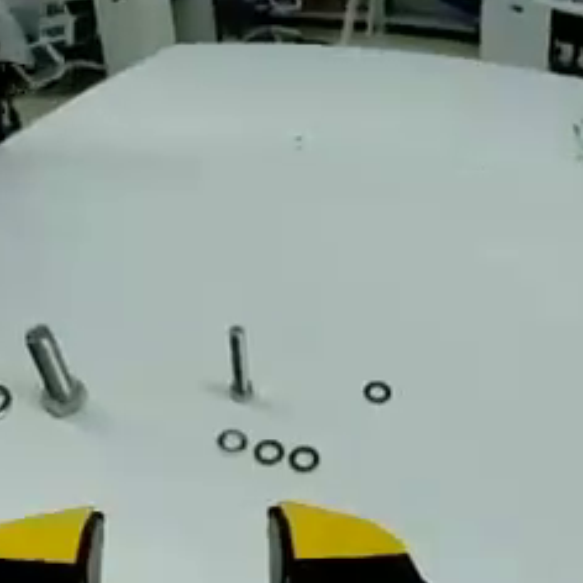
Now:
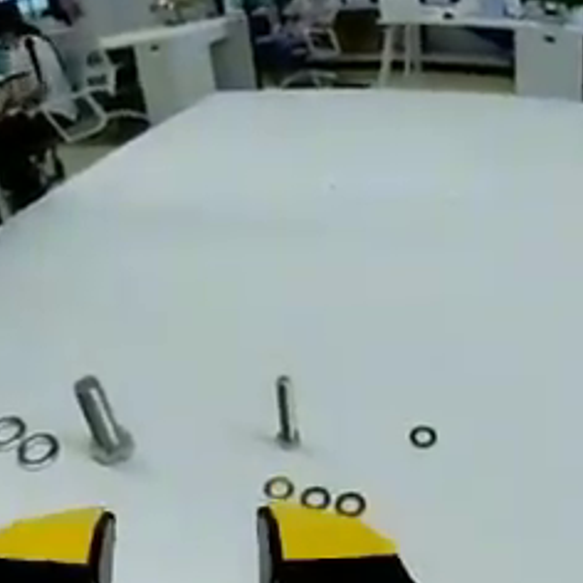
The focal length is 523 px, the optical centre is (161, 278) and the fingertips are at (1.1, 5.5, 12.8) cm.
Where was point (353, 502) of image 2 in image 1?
[307, 457]
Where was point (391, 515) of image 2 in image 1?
[347, 469]
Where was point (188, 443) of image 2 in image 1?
[143, 394]
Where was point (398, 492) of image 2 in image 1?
[352, 446]
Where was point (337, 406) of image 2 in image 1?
[291, 358]
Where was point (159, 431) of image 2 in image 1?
[112, 381]
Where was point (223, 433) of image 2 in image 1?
[177, 384]
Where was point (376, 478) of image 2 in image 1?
[330, 431]
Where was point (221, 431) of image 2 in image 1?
[175, 382]
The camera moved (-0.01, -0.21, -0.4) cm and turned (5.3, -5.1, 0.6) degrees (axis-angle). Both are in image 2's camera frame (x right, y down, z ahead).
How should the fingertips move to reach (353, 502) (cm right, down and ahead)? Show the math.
Match in image 1: (307, 457)
Lens distortion: too large to triangulate
Depth by eye ≈ 28.5 cm
Right of the camera ≈ 11.8 cm
Down from the camera ≈ 13.8 cm
From the fingertips = (right, down, depth) - fingertips = (11.8, 13.8, 28.5) - (1.1, 5.5, 12.8) = (10.7, 8.3, 15.7) cm
Would the fingertips close on that exact spot? no
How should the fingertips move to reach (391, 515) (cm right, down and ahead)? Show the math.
Match in image 1: (347, 469)
Lens distortion: too large to triangulate
Depth by eye ≈ 27.0 cm
Right of the camera ≈ 13.9 cm
Down from the camera ≈ 14.3 cm
From the fingertips = (right, down, depth) - fingertips = (13.9, 14.3, 27.0) - (1.1, 5.5, 12.8) = (12.8, 8.8, 14.2) cm
Would the fingertips close on that exact spot? no
